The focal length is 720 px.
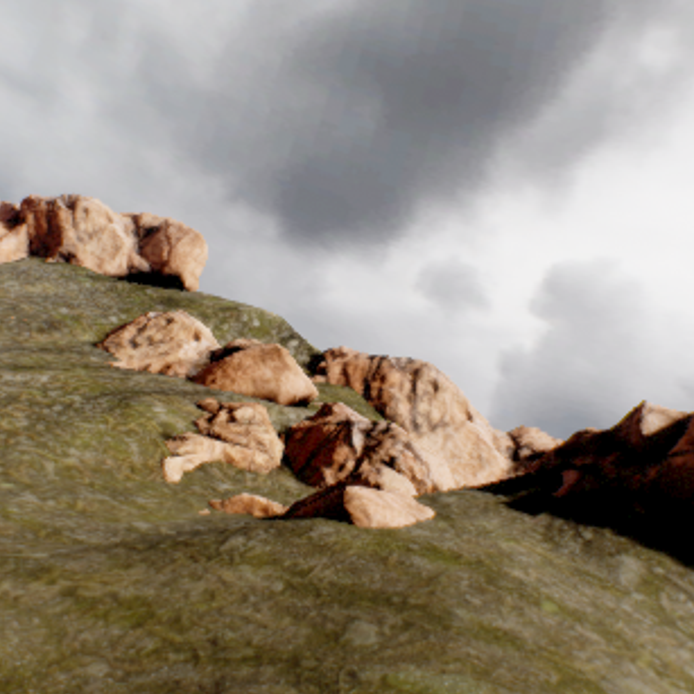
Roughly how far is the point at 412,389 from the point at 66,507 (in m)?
53.6

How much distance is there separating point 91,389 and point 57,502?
1905 cm

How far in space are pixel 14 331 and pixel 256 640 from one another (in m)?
56.2

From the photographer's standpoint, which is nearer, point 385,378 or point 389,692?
point 389,692

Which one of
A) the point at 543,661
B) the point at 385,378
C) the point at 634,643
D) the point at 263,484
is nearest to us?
the point at 543,661

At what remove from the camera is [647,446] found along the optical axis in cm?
2556

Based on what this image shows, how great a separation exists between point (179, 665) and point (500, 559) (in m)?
9.03

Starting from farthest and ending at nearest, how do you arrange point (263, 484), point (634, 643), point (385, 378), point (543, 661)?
point (385, 378), point (263, 484), point (634, 643), point (543, 661)

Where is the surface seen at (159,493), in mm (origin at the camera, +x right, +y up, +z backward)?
(-8482, -6634, -32145)

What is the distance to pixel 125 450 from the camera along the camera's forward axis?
35.9 meters

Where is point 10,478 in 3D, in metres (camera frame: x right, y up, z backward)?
(-13.75, -5.38, -28.87)

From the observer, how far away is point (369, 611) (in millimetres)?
14653

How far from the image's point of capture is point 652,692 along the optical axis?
42.2 ft

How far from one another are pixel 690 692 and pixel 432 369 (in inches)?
2622

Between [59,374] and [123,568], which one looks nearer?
[123,568]

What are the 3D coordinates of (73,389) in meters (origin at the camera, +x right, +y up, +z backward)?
(-16.85, -2.70, -43.60)

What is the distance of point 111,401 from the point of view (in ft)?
139

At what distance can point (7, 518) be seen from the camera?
22.3 metres

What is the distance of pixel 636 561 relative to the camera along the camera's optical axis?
20.6 m

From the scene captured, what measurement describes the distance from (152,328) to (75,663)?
5590cm

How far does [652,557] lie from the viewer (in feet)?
68.3

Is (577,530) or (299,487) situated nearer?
(577,530)

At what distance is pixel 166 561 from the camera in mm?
17097
